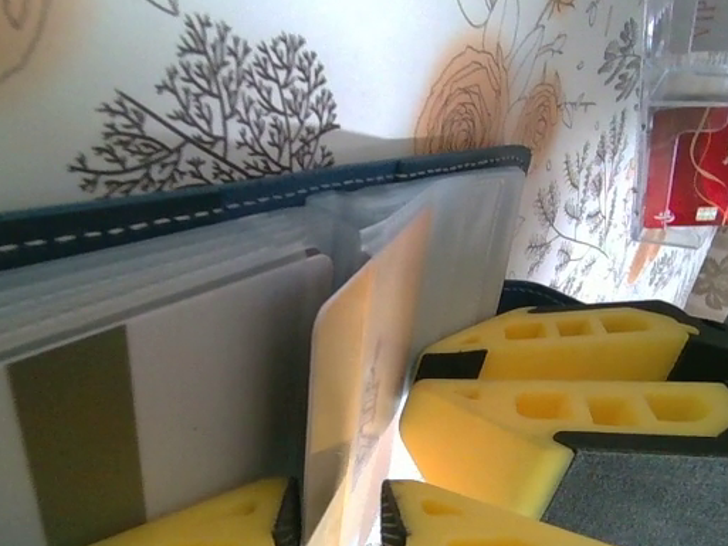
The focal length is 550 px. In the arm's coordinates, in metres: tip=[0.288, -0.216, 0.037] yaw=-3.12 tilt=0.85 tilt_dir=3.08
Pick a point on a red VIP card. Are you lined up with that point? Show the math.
Red VIP card: at (713, 159)
Going straight down, the gripper lands at: (332, 497)
Offset right in the image ≈ 0.245 m
Offset up in the image ≈ 0.008 m
Image right, in the arm's axes = (cos(yaw), sin(yaw)) = (cos(-3.12), sin(-3.12)) = (-1.000, -0.022)
Image up, in the arm's axes = (-sin(yaw), cos(yaw)) = (0.022, -1.000)
Move = offset right · image right + offset up · image up = 0.245 · (-1.000, -0.022) + 0.008 · (0.022, -1.000) = (-0.245, -0.013) m
New position = tip + move = (0.288, -0.216) + (-0.245, -0.013) = (0.043, -0.229) m
Distance to move = √((-0.245)² + (-0.013)²) = 0.245 m
Lined up (within 0.02 m)? 0.245 ≥ 0.02, so no
